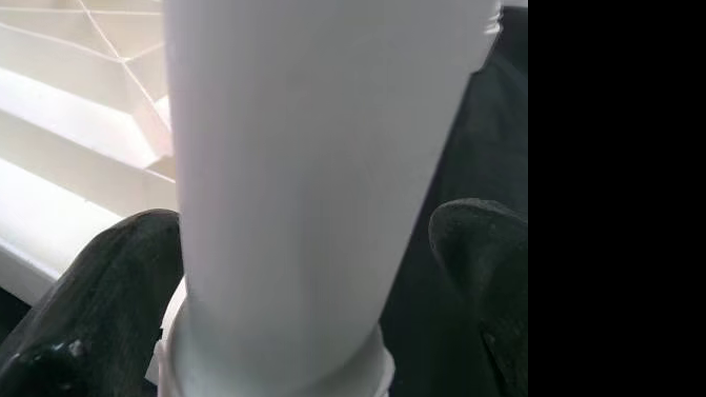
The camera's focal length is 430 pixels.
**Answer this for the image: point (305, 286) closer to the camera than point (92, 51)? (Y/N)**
Y

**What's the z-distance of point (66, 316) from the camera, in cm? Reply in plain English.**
About 5.9 centimetres from the camera.

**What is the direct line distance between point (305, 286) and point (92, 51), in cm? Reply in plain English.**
I get 23.1 centimetres.

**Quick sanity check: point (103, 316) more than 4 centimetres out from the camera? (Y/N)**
Y

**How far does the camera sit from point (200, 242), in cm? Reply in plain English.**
About 6.4 centimetres.

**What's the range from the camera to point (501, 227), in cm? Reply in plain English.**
Approximately 7.5 centimetres.

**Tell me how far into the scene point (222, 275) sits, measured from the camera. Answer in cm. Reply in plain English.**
Around 6.4 centimetres.

